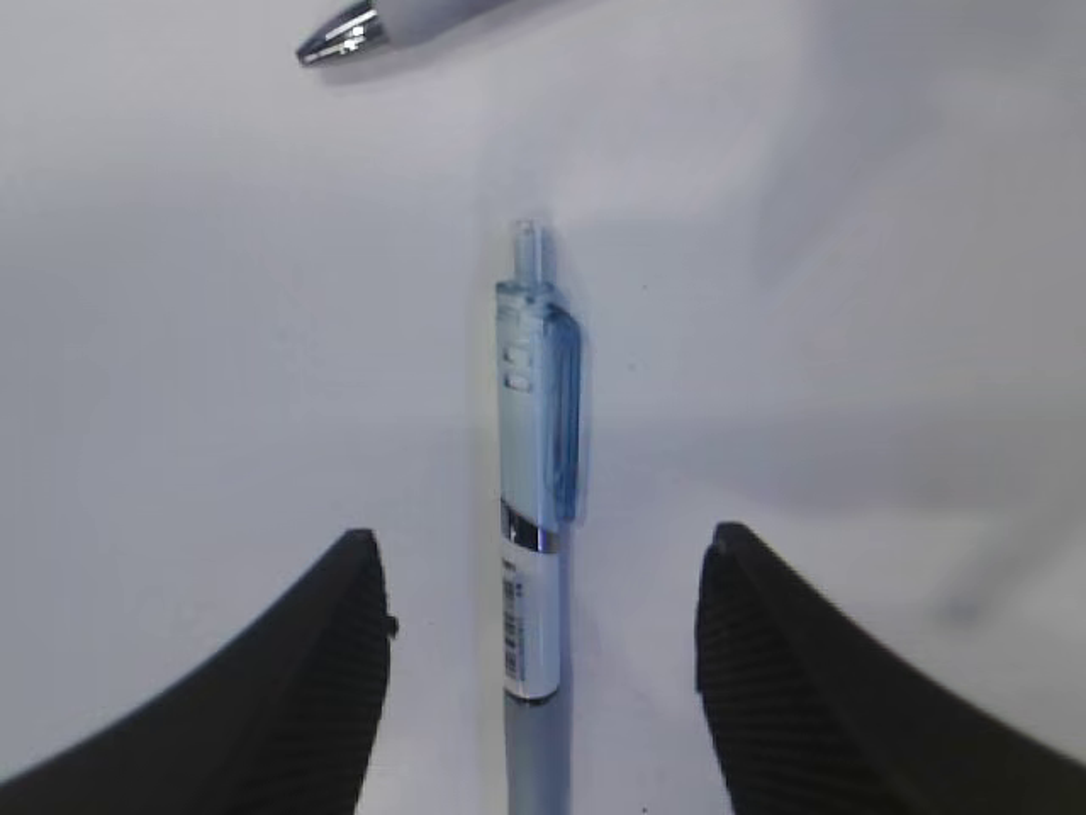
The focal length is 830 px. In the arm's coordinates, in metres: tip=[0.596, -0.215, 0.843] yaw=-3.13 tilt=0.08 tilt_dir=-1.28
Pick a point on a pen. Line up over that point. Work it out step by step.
Pen: at (537, 330)
Where the gripper would land: (539, 443)
Offset right in the picture ≈ -0.001 m
Offset up in the picture ≈ 0.022 m
Picture right, in the arm's axes = (cos(yaw), sin(yaw)) = (cos(-3.13), sin(-3.13)) = (-1.000, -0.012)
Picture up, in the arm's axes = (-sin(yaw), cos(yaw)) = (0.012, -1.000)
Move = offset right × picture right + offset up × picture up = -0.001 × (-1.000, -0.012) + 0.022 × (0.012, -1.000) = (0.001, -0.022) m
Goal = tip + move = (0.596, -0.215) + (0.001, -0.022) = (0.597, -0.237) m
Length of the move = √(0.001² + (-0.022)²) = 0.022 m
Lined up before moving (within 0.02 m)? 0.022 ≥ 0.02, so no
